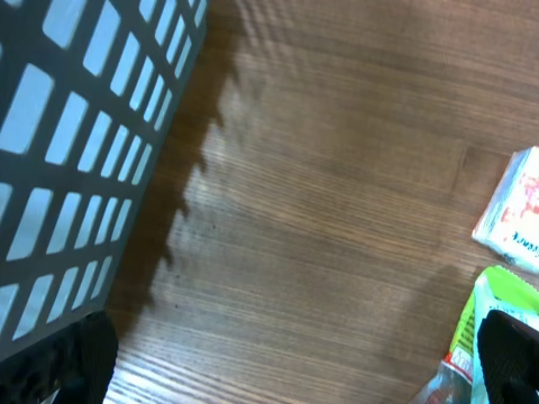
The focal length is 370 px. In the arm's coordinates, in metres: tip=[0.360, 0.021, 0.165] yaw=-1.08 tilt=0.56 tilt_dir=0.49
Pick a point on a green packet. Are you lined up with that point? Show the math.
Green packet: pixel (504, 293)
Spot straight below the gripper: (297, 273)
Error right in the image ≈ 0.147 m
Error up in the image ≈ -0.012 m
Image right, in the arm's axes = (cos(yaw), sin(yaw)) = (cos(-1.08), sin(-1.08)) = (0.471, -0.882)
Image up, in the arm's axes = (-sin(yaw), cos(yaw)) = (0.882, 0.471)
Move = error right * image right + error up * image up = 0.147 * (0.471, -0.882) + (-0.012) * (0.882, 0.471) = (0.059, -0.135) m
New position = tip + move = (0.360, 0.021) + (0.059, -0.135) = (0.419, -0.114) m
Length of the move = sqrt(0.059^2 + (-0.135)^2) = 0.147 m
Lined up (within 0.02 m)? 0.147 >= 0.02, so no
